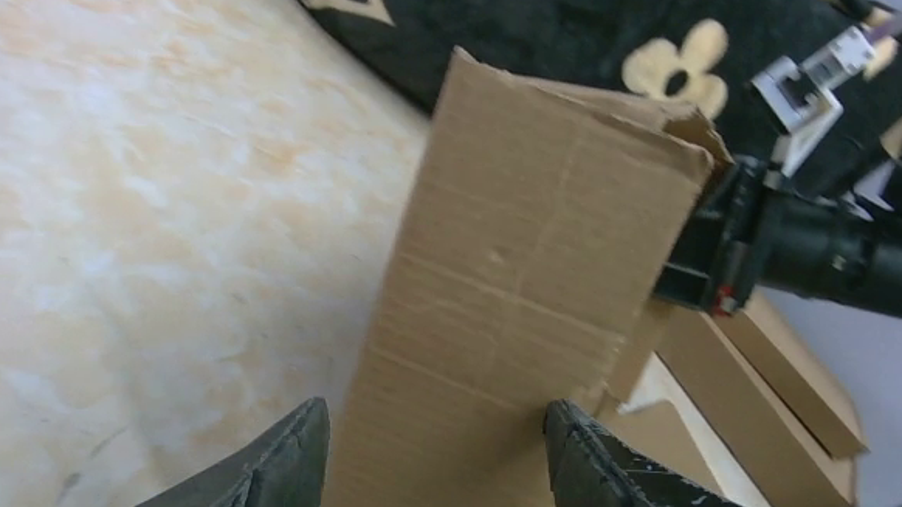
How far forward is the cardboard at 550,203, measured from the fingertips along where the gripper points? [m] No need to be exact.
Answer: The cardboard at 550,203: 0.03 m.
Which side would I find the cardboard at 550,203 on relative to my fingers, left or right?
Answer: That's right.
